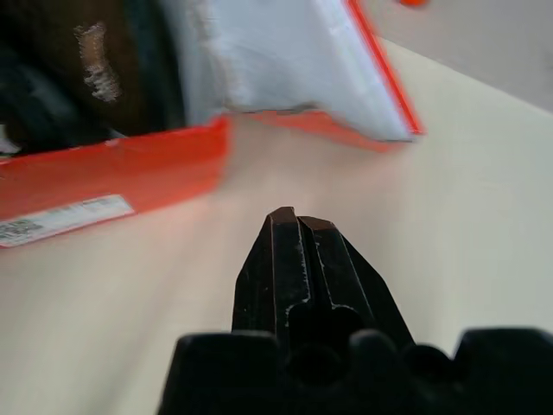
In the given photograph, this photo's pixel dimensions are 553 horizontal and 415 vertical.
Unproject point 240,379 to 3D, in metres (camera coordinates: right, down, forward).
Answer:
(-0.004, 0.022, 0.043)

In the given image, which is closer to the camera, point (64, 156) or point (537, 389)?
point (537, 389)

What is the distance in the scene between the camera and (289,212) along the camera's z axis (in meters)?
0.09

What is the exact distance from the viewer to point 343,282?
6.5 centimetres

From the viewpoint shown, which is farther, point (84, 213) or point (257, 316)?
point (84, 213)

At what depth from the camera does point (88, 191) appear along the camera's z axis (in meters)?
0.13

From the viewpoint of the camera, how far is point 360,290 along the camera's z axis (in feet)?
0.21

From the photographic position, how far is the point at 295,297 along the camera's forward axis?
0.198ft

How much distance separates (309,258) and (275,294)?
1.4cm

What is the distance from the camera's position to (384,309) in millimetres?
62

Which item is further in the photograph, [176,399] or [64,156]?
[64,156]

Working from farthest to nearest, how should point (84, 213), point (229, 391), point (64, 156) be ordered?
point (84, 213) → point (64, 156) → point (229, 391)

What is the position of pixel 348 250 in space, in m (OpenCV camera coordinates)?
(0.016, 0.010, 0.074)

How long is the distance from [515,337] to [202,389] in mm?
43

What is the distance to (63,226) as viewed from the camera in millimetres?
149

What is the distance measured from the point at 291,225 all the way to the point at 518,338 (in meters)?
0.05

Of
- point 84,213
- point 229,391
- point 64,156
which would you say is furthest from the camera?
point 84,213

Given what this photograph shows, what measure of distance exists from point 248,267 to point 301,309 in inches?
0.63

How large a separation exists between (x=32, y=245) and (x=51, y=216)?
0.085ft

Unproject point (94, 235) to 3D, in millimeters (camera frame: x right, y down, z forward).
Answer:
(-83, 14, 159)

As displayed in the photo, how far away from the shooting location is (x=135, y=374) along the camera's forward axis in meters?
0.15

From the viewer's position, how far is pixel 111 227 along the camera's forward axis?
0.16 m

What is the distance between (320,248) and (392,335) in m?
0.02
